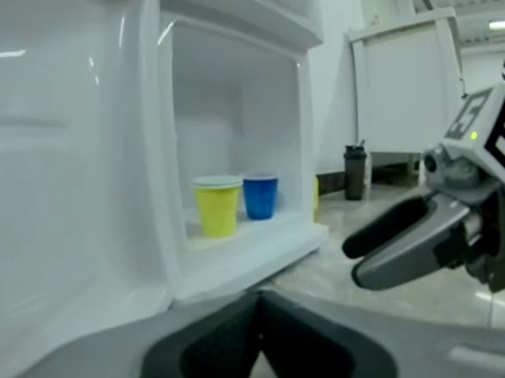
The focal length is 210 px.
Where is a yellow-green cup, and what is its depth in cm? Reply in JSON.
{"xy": [217, 207], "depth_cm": 28.4}
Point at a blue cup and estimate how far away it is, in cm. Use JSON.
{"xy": [260, 196], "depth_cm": 34.4}
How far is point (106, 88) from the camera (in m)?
0.148
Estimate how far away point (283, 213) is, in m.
0.388
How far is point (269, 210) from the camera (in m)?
0.361
